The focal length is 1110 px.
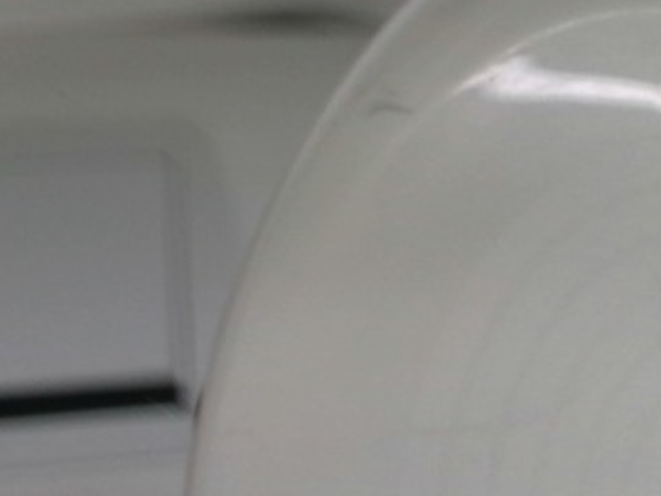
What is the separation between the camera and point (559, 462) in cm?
14.7

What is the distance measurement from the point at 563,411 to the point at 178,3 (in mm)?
302

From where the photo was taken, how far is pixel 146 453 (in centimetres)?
39.4

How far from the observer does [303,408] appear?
0.447 ft

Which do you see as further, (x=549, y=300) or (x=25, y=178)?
(x=25, y=178)

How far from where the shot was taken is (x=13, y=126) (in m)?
0.41

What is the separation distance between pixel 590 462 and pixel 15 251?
11.57 inches

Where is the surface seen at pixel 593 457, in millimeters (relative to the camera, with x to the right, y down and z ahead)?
(33, 27, 149)

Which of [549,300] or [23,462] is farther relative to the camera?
[23,462]

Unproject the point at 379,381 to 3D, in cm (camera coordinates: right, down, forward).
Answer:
(0.6, 1.6, 14.0)

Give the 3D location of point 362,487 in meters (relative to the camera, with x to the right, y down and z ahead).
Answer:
(0.004, 0.029, 0.139)

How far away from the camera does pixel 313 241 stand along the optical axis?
0.14 m

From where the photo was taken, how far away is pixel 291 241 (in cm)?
13.7

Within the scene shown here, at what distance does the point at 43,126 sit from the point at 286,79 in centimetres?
9.7

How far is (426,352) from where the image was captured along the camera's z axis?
0.14 m

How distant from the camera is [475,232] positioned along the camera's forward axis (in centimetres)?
14.5

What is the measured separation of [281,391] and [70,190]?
292 mm

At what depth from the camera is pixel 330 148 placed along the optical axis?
0.14 metres

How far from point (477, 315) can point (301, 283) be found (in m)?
0.02

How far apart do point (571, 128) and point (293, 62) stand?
297 mm
